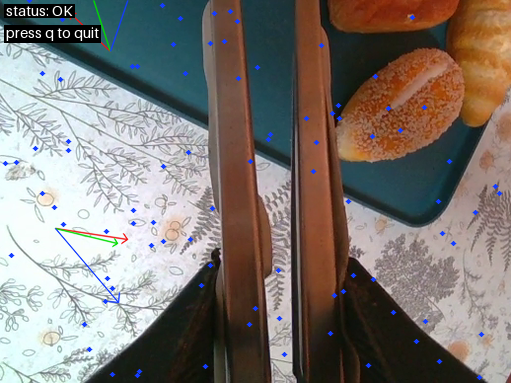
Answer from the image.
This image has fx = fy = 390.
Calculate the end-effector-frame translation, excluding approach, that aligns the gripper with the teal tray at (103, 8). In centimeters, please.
left 9.4, then up 4.7
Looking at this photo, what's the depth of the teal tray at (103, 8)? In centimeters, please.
20.8
